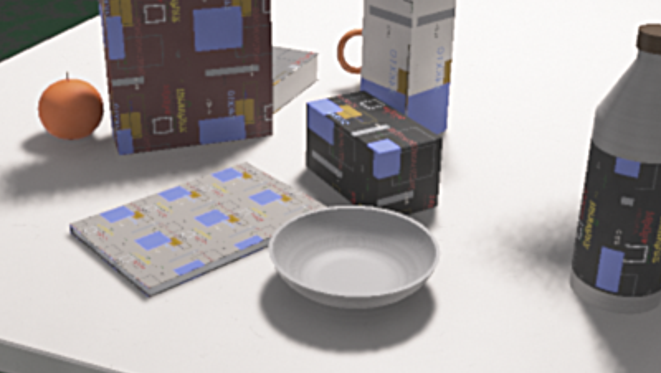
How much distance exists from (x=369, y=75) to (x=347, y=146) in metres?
0.162

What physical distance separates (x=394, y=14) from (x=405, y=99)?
0.087m

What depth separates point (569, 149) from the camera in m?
0.931

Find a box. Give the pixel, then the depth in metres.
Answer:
(410, 12), 0.867 metres

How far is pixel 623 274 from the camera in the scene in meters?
0.661

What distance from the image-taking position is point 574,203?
0.827 m

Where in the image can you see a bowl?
(354,256)

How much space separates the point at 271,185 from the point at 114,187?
0.147 m

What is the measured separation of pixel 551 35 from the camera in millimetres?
1265

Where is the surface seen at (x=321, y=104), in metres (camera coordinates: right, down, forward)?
(-0.009, -0.077, 0.848)

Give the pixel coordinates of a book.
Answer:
(192, 226)

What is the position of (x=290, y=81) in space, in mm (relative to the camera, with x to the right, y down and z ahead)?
(-46, -120, 1026)

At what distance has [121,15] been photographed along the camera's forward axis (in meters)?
0.840

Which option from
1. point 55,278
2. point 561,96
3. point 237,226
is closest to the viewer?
point 55,278

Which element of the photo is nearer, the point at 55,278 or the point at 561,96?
the point at 55,278

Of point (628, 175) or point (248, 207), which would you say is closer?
point (628, 175)

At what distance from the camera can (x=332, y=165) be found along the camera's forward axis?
83.5 centimetres

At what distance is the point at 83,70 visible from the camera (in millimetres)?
1117

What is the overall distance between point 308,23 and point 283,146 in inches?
16.43

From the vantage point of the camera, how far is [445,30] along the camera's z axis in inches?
35.68
